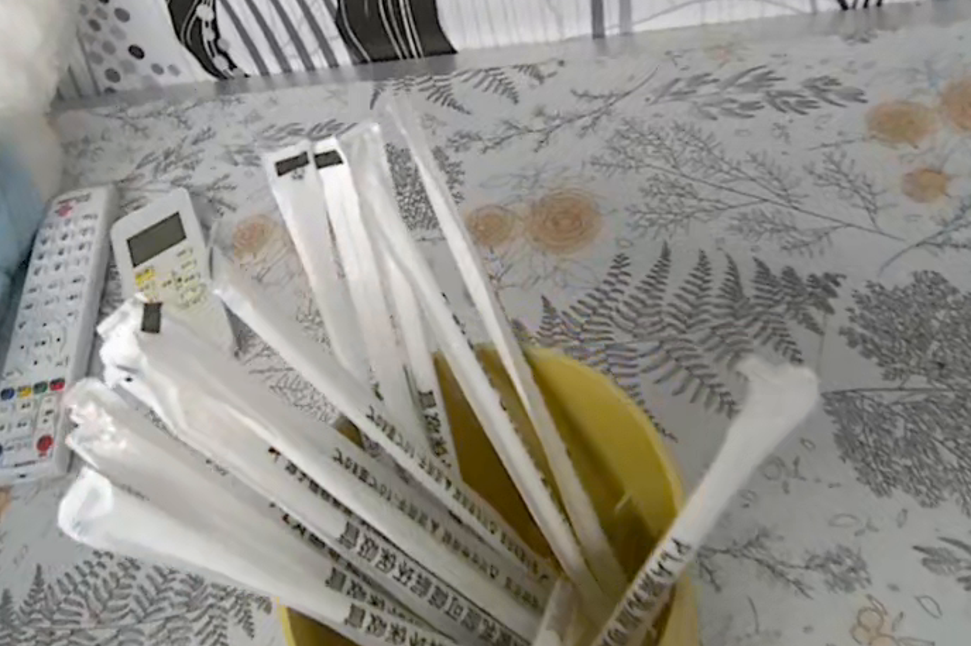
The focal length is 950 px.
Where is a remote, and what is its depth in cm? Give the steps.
Pixel: (58, 305)
Endpoints: (17, 480), (84, 187)
Apparent span = √((84 − 17)² + (480 − 187)²) = 301 px
True span ≈ 17.5 cm
Distance = focal length × true span ÷ apparent span = 950 × 17.5 ÷ 301 = 55.2 cm
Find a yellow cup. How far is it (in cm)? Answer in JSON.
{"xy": [632, 481], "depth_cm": 29.0}
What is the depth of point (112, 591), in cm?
45.8
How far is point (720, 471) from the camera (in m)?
0.21
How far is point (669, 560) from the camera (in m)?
0.23
